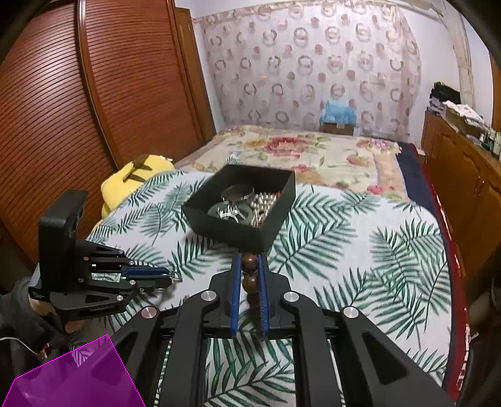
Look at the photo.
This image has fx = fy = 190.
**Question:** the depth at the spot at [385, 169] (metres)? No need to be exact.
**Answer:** about 0.82 meters

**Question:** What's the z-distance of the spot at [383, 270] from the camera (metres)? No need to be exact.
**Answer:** about 0.19 meters

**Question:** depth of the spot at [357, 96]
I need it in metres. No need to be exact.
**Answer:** about 1.45 meters

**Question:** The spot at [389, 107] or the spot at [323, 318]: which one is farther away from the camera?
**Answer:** the spot at [389, 107]

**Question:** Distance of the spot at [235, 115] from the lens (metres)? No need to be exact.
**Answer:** about 2.16 meters

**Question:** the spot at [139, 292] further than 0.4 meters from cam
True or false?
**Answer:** false

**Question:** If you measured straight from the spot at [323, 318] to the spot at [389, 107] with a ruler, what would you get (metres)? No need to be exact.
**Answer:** about 2.13 meters

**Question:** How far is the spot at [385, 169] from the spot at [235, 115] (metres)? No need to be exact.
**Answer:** about 1.86 meters

